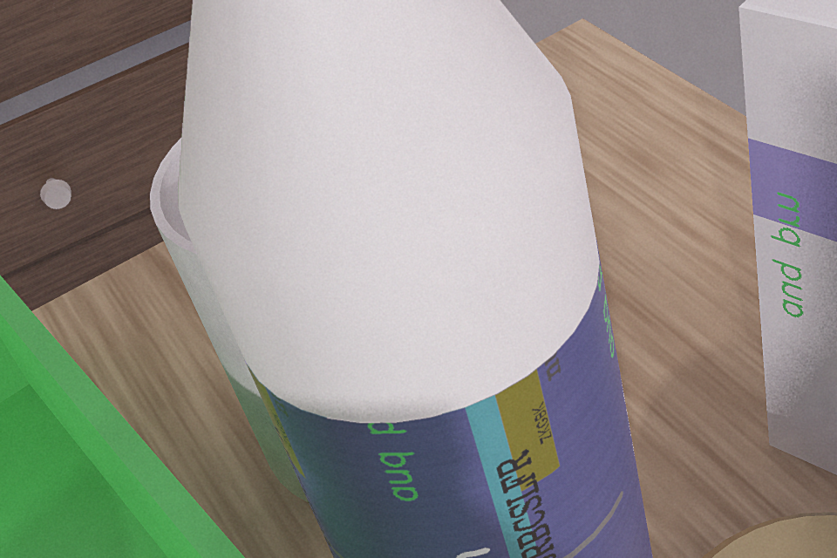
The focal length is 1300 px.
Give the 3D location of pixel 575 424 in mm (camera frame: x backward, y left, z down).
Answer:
(-258, -31, 29)

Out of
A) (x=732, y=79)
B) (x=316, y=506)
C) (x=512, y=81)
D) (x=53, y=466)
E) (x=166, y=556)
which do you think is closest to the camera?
(x=512, y=81)

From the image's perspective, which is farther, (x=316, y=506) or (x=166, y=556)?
(x=166, y=556)

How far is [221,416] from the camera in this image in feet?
1.53

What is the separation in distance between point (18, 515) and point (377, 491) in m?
0.24

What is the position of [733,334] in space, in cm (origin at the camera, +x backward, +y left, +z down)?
(-44.0, -10.7, 1.9)

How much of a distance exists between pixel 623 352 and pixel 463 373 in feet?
0.73

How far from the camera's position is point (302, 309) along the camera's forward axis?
22.3 cm

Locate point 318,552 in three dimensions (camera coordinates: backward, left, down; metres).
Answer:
(-0.412, 0.032, 0.087)

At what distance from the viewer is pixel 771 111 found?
12.32 inches

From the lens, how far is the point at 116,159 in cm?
122.4

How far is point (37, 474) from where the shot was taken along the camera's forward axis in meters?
0.46

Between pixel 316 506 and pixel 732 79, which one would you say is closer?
pixel 316 506

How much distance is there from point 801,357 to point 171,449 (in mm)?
220

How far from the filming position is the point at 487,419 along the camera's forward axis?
0.794 ft

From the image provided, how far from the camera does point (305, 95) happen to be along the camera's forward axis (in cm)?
20.6

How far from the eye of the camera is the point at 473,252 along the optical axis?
21.8 cm

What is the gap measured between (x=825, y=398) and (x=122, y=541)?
22.8 cm

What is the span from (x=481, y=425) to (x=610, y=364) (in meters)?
0.04

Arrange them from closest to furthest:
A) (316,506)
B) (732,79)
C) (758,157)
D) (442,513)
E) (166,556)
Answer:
1. (442,513)
2. (316,506)
3. (758,157)
4. (166,556)
5. (732,79)

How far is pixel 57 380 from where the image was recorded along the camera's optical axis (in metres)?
0.39

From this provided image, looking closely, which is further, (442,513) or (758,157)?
(758,157)

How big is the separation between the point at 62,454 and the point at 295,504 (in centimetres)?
9.5
